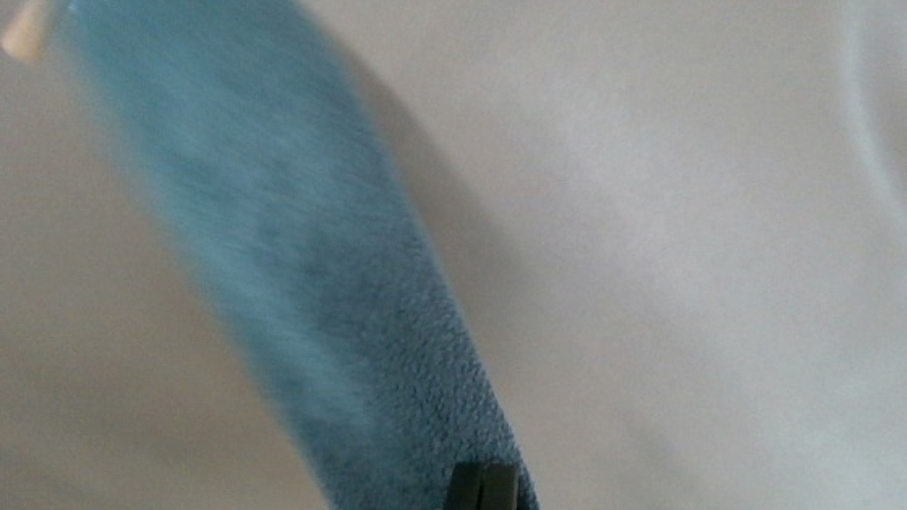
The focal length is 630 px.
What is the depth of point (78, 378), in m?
0.48
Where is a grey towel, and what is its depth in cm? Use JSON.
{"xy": [310, 264], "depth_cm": 21.3}
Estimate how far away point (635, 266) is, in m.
0.53
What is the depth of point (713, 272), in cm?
54.7
